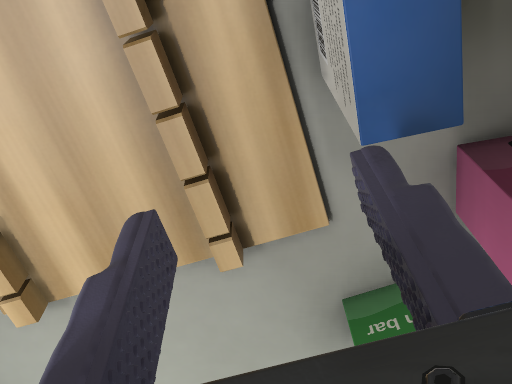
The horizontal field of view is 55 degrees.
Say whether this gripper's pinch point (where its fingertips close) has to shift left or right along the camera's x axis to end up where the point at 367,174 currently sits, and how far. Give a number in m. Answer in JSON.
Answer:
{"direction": "right", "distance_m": 0.028}

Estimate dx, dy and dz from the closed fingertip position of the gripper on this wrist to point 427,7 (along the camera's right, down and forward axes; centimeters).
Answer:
(5.8, -6.8, 1.5)

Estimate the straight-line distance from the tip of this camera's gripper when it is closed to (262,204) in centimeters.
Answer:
16.1

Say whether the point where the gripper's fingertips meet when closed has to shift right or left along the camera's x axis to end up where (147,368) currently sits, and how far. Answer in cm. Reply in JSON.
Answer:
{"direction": "left", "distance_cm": 2.6}

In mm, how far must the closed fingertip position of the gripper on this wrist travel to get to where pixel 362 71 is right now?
66

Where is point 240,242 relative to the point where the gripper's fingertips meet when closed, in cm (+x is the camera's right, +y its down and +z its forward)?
(-1.1, 2.9, 17.4)

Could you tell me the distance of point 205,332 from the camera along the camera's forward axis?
374 mm

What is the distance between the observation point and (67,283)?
1.112 ft

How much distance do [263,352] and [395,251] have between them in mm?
304

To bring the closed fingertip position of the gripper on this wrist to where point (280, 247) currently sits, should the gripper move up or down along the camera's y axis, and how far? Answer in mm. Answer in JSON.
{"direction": "down", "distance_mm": 34}

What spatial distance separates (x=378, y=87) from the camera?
0.18m

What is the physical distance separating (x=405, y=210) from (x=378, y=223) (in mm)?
14

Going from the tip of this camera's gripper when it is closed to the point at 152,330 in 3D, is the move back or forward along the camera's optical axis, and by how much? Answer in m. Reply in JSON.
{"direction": "back", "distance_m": 0.030}

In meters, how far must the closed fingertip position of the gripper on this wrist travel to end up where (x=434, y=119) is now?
0.08

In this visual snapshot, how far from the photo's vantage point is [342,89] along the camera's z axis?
0.688 feet

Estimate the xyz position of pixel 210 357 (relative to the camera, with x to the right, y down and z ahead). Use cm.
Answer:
(-3.6, 13.0, 38.7)

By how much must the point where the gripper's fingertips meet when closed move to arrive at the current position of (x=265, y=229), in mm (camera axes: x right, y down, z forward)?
(5, 20, 170)

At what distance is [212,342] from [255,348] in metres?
0.03

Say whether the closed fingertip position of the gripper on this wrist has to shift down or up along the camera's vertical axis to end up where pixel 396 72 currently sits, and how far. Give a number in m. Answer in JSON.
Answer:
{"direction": "up", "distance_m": 0.048}

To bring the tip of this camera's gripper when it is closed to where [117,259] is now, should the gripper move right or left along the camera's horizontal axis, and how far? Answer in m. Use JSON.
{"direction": "left", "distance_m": 0.038}
